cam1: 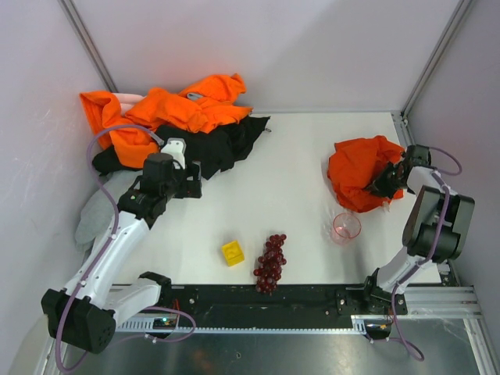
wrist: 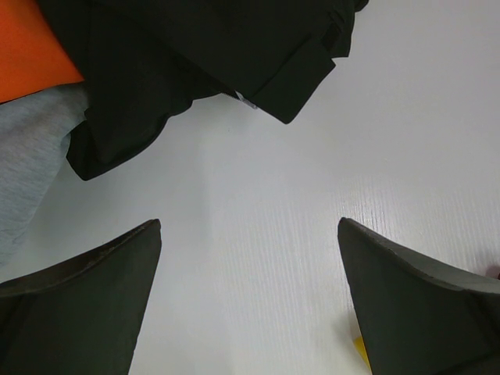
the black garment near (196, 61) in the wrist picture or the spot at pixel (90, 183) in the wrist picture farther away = The spot at pixel (90, 183) in the wrist picture
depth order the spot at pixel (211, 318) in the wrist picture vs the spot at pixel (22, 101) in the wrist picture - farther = The spot at pixel (211, 318) in the wrist picture
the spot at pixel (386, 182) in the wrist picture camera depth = 336 millimetres
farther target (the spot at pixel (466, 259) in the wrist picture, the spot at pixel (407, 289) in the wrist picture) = The spot at pixel (466, 259) in the wrist picture
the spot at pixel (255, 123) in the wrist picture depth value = 335 millimetres
